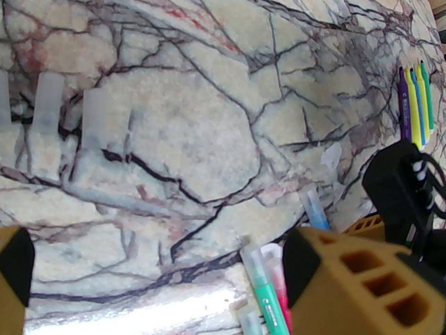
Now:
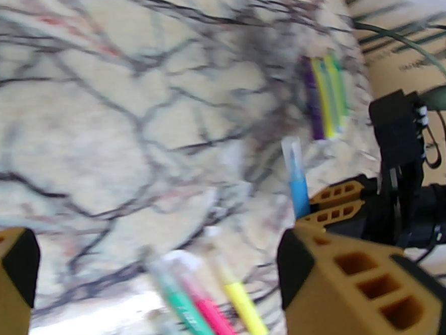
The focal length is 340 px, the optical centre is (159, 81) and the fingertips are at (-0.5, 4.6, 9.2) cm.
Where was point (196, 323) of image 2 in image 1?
[276, 317]
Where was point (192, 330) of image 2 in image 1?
[270, 324]
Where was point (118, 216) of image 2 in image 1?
[225, 205]
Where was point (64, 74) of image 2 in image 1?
[187, 65]
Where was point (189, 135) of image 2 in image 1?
[296, 133]
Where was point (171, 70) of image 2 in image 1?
[283, 70]
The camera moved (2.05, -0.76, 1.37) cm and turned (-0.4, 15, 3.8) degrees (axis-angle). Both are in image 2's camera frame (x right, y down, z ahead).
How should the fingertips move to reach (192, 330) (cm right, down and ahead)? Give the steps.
Same point in image 1: (270, 324)
Lens distortion: small
With the camera's turn undone = (270, 324) rotated by (0.4, -15, -3.8) degrees = (192, 303)
Shift in y = 303 − 330 = -27 px
Pixels from centre = 303 − 81 = 222 px
Depth = (focal length × move down − pixels from centre × move ahead) / shift = (340 × (-0.76) − 222 × 1.37) / (-27) = (-258.4 − 304.14) / (-27) = -562.54 / (-27) = 20.8 cm
Right of the camera ≈ 2.6 cm
Down from the camera ≈ 19.6 cm
Offset = (right, down, depth) − fingertips = (2.6, 19.6, 20.8) − (-0.5, 4.6, 9.2) = (3.1, 15.0, 11.6) cm
Would closing now pinch that exact spot? no
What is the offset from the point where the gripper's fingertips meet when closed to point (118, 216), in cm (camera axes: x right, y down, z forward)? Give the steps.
Same point in image 1: (225, 205)
Lens distortion: too large to triangulate
Depth ≈ 22.0 cm
Right of the camera ≈ -2.8 cm
Down from the camera ≈ 9.3 cm
Offset = (right, down, depth) − fingertips = (-2.8, 9.3, 22.0) − (-0.5, 4.6, 9.2) = (-2.3, 4.7, 12.8) cm
Would closing now pinch that exact spot? no
